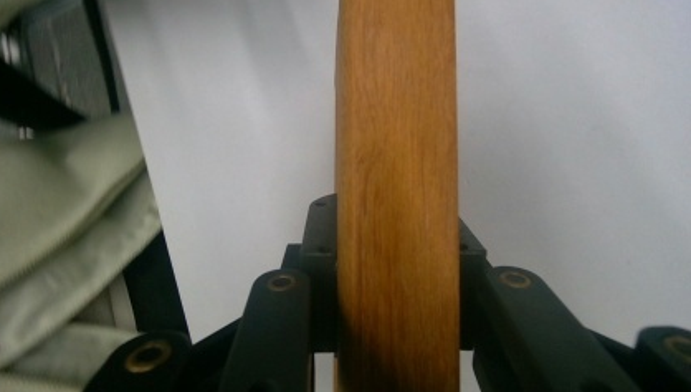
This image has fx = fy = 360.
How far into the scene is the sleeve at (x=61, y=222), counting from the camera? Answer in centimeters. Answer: About 27.6 cm.
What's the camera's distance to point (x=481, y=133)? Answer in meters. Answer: Roughly 0.203 m.
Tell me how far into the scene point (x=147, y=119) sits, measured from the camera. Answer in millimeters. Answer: Roughly 251 mm from the viewpoint.
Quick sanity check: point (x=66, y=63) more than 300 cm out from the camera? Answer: no
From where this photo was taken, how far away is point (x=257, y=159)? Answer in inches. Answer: Roughly 9.0 in from the viewpoint.
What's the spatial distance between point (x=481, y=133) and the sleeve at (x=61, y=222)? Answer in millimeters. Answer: Around 312 mm, point to point.
